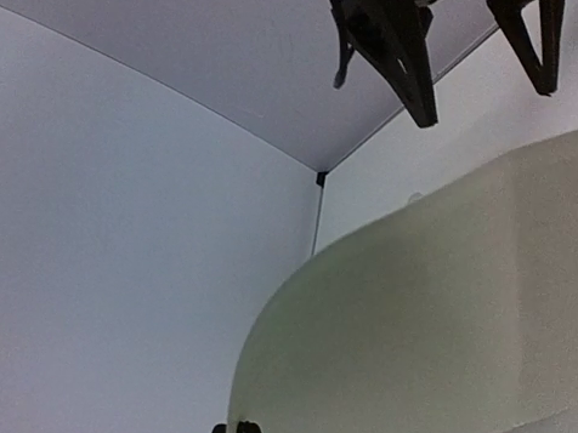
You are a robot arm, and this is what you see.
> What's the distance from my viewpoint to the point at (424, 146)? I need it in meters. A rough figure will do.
0.53
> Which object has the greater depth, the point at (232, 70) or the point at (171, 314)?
point at (232, 70)
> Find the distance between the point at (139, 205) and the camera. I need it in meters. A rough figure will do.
0.59
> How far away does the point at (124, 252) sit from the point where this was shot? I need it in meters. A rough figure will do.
0.54
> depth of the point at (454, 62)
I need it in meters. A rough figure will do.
0.59
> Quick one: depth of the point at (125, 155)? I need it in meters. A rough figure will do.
0.61
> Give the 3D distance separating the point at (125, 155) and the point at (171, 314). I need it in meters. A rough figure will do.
0.26
